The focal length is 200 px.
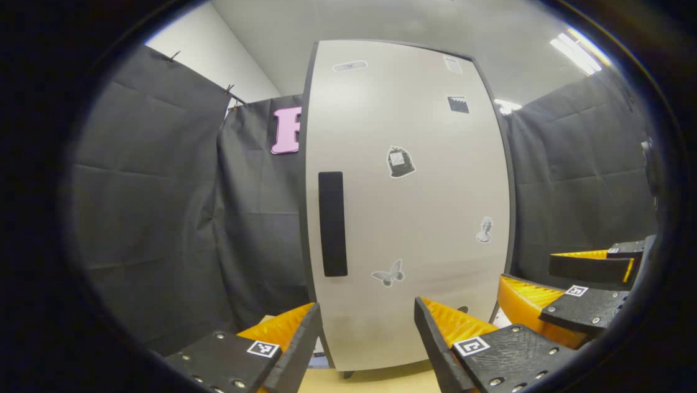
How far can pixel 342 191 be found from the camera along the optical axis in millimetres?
277

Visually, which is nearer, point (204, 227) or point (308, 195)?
point (308, 195)

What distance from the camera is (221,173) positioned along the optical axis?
0.917 metres

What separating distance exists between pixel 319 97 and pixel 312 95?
0.016m

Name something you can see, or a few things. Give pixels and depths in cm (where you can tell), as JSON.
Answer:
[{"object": "wooden table", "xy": [375, 392]}, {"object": "tall black handle", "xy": [332, 223], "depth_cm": 27.6}, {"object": "butterfly", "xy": [391, 276], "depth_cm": 28.3}, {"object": "cabinet", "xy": [401, 208], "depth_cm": 29.0}]

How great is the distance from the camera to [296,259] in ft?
2.875

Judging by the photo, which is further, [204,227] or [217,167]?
[217,167]

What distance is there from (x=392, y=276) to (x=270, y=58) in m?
2.577

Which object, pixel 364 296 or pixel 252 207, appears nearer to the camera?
pixel 364 296

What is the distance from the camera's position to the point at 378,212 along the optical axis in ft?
0.950

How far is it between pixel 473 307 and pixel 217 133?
54.33 inches

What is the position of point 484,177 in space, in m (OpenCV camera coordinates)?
(0.239, -0.039, 0.292)

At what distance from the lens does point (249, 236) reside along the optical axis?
87.4 centimetres

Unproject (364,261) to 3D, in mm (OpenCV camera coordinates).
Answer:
(23, 112, 285)

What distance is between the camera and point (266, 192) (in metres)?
0.937

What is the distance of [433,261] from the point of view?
0.284 meters

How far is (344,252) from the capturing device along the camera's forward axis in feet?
0.907

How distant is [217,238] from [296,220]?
45.0 centimetres
